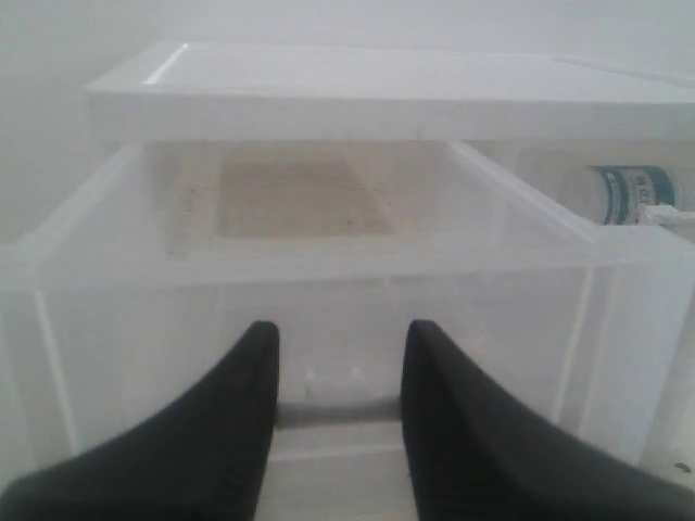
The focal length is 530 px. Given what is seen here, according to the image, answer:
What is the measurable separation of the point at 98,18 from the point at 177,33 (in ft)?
0.189

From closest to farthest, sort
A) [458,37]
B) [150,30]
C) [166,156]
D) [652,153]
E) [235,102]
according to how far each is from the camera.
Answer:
[235,102] → [166,156] → [652,153] → [150,30] → [458,37]

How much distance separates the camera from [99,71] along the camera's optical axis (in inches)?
16.85

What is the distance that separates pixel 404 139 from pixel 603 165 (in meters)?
0.135

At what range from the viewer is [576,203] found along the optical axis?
0.968 ft

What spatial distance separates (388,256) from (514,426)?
188 millimetres

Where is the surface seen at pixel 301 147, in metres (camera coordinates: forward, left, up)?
(0.246, 0.020, 0.041)

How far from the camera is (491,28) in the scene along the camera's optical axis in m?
0.473

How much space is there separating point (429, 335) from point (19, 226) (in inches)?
18.44

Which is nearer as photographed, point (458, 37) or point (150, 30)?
point (150, 30)

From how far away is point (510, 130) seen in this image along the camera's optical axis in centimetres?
23.7

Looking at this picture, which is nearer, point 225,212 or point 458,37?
point 225,212

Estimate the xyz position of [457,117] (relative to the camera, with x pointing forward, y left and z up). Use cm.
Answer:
(22.8, -4.8, 5.0)

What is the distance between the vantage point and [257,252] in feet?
0.845

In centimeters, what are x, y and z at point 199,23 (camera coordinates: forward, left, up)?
(42.6, 11.6, 16.8)

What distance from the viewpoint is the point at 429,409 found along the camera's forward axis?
90 millimetres

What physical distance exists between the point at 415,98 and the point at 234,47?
0.788 feet

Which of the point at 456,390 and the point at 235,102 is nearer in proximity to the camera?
the point at 456,390

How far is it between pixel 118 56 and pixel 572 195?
1.150 ft

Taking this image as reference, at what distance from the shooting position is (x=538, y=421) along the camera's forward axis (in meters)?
0.075

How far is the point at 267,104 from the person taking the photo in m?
0.205

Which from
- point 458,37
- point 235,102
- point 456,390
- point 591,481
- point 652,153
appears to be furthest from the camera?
point 458,37

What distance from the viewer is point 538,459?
63 millimetres
